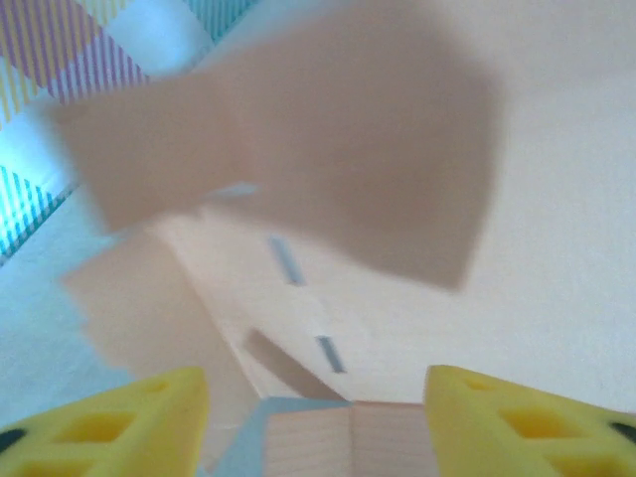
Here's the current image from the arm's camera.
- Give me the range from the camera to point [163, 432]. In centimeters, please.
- Around 6.9 cm.
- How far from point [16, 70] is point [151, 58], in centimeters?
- Around 13.0 cm.
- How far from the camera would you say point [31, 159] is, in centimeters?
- Around 41.3 cm.
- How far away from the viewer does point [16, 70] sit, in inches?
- Around 14.6 in.
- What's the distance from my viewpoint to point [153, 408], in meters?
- Around 0.069 m.
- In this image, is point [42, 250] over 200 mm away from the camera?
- Yes.
